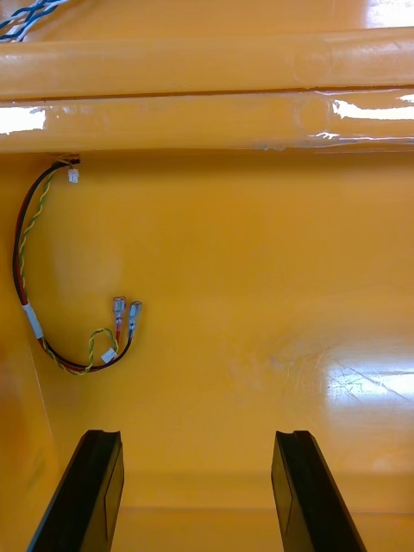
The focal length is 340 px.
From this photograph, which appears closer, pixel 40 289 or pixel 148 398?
pixel 40 289

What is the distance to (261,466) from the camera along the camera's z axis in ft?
0.816

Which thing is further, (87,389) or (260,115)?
(87,389)

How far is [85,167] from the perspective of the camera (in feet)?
0.578

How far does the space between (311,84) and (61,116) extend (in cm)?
7.8

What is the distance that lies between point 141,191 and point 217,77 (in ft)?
0.286

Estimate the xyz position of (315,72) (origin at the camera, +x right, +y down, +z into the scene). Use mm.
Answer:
(35, -61, 101)

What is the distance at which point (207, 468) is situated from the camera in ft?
0.825

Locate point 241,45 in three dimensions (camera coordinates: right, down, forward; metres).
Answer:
(0.012, -0.068, 0.099)

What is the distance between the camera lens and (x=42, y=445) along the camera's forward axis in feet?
0.791

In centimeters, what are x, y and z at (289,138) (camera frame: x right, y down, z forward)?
(2.9, -4.4, 10.8)

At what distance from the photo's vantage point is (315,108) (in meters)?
0.105

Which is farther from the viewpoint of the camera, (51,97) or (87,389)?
(87,389)

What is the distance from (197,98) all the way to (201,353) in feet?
0.496

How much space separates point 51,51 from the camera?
0.101 m

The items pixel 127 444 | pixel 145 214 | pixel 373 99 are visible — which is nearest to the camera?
pixel 373 99

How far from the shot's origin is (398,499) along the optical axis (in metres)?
0.256

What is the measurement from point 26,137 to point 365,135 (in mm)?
110

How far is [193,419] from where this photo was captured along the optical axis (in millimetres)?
235

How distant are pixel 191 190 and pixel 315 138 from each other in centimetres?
8.2

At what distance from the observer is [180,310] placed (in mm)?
204

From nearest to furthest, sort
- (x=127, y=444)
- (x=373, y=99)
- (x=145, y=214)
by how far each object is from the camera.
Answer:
1. (x=373, y=99)
2. (x=145, y=214)
3. (x=127, y=444)

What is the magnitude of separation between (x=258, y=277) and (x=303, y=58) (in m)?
0.116
